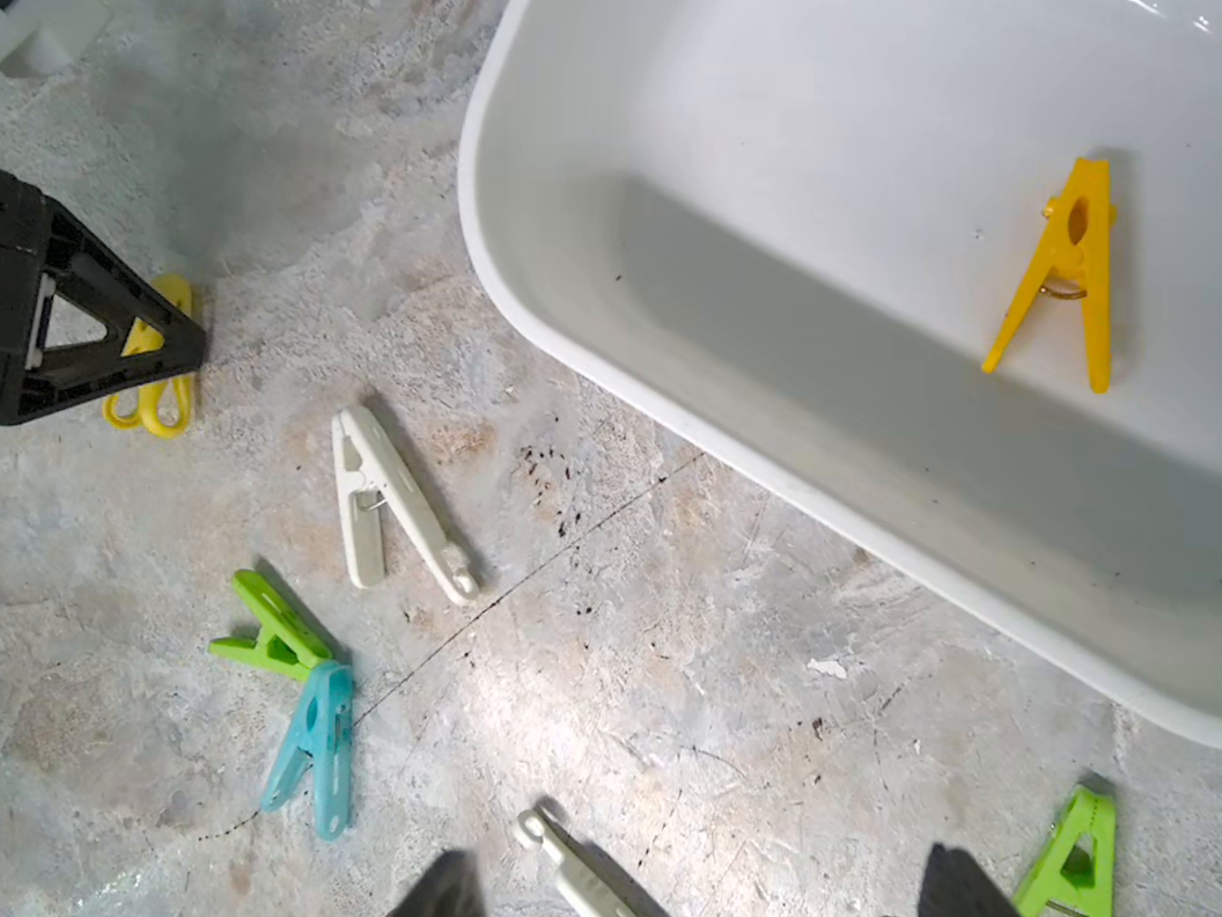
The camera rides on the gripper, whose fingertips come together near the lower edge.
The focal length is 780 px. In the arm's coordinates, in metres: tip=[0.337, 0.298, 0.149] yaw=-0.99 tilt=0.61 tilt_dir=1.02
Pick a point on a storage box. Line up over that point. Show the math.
Storage box: pixel (877, 7)
Where the gripper would land: (827, 675)
Error right in the image ≈ 0.018 m
Error up in the image ≈ 0.183 m
Image right, in the arm's axes = (cos(yaw), sin(yaw)) = (cos(-0.99), sin(-0.99)) = (0.549, -0.836)
Image up, in the arm's axes = (-sin(yaw), cos(yaw)) = (0.836, 0.549)
Move = error right × image right + error up × image up = 0.018 × (0.549, -0.836) + 0.183 × (0.836, 0.549) = (0.163, 0.085) m
Goal = tip + move = (0.337, 0.298) + (0.163, 0.085) = (0.500, 0.383) m
Length of the move = √(0.163² + 0.085²) = 0.184 m
Lined up to begin with (within 0.02 m)? 0.184 ≥ 0.02, so no
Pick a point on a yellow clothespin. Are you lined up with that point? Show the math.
Yellow clothespin: pixel (1062, 276)
Where the gripper would land: (827, 675)
Error right in the image ≈ 0.065 m
Error up in the image ≈ 0.104 m
Image right, in the arm's axes = (cos(yaw), sin(yaw)) = (cos(-0.99), sin(-0.99)) = (0.549, -0.836)
Image up, in the arm's axes = (-sin(yaw), cos(yaw)) = (0.836, 0.549)
Move = error right × image right + error up × image up = 0.065 × (0.549, -0.836) + 0.104 × (0.836, 0.549) = (0.123, 0.003) m
Goal = tip + move = (0.337, 0.298) + (0.123, 0.003) = (0.460, 0.301) m
Length of the move = √(0.123² + 0.003²) = 0.123 m
Lined up (within 0.02 m)? 0.123 ≥ 0.02, so no
